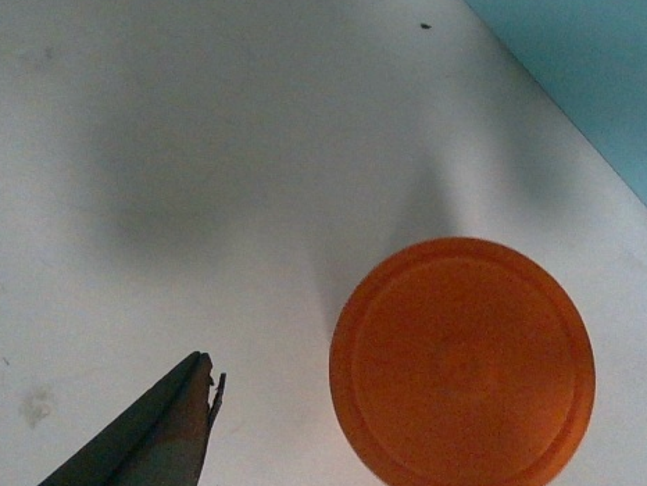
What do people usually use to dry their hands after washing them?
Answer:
A towel
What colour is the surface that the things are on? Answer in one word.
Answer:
White
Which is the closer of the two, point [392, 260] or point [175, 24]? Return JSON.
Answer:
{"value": "point [392, 260]"}
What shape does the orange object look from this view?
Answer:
Round, like a disc
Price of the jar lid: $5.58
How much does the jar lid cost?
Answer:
The jar lid costs $5.58.
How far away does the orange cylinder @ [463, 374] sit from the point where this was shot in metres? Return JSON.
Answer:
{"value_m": 0.088}
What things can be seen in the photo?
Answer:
There is a round orange object, part of a dark gripper finger, and a flat blue area in the corner.
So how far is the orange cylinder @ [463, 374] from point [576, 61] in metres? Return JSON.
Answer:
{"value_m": 0.119}
